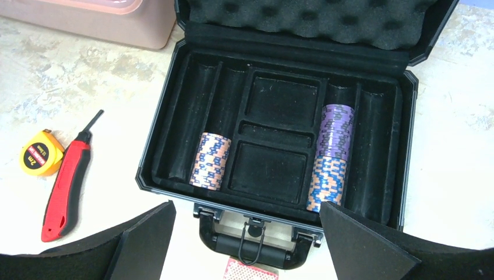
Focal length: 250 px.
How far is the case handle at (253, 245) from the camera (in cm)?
30.7
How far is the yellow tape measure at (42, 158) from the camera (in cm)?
37.5
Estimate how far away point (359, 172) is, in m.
0.33
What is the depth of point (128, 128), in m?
0.38
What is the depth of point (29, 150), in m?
0.37
